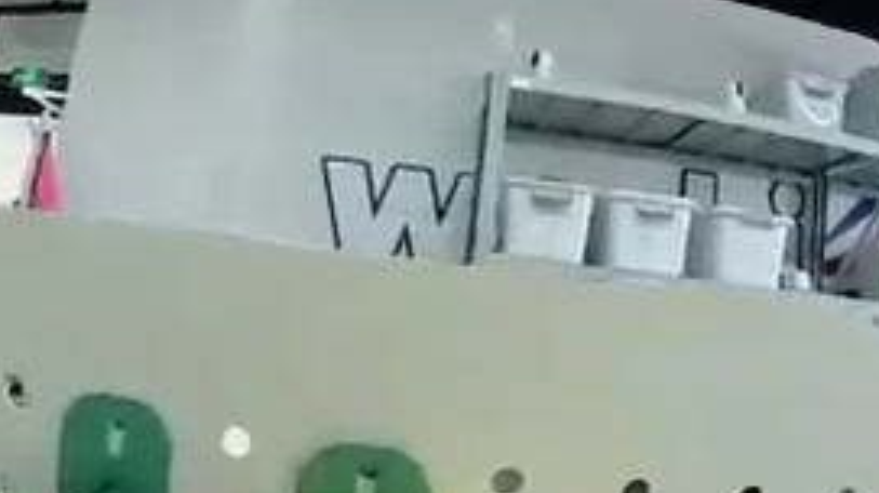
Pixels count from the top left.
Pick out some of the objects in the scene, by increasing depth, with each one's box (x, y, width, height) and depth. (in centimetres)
- white storage bin: [691, 208, 100, 81], 195.6 cm
- white storage bin: [590, 191, 104, 85], 197.2 cm
- white storage bin: [503, 178, 94, 85], 197.4 cm
- white storage bin: [765, 71, 82, 59], 205.1 cm

